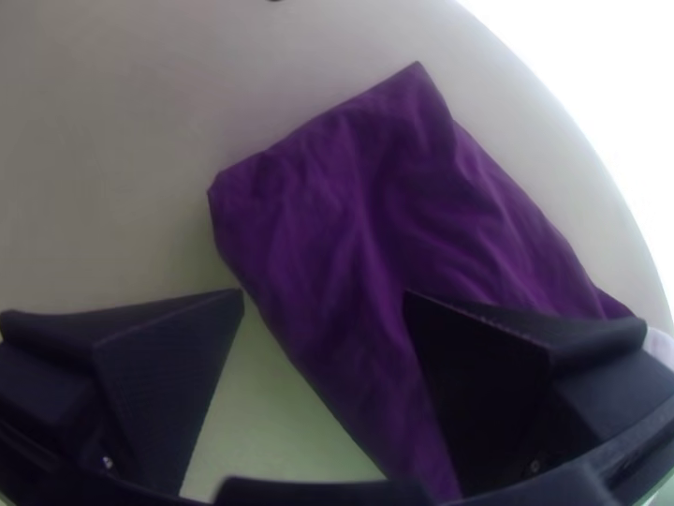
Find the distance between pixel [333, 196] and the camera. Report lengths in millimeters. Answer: 146
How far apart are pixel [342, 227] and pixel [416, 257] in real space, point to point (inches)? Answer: 1.4
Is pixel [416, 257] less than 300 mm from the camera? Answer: yes
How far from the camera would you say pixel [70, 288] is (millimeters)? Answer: 140
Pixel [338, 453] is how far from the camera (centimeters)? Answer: 15.5
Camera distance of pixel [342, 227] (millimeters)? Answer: 143
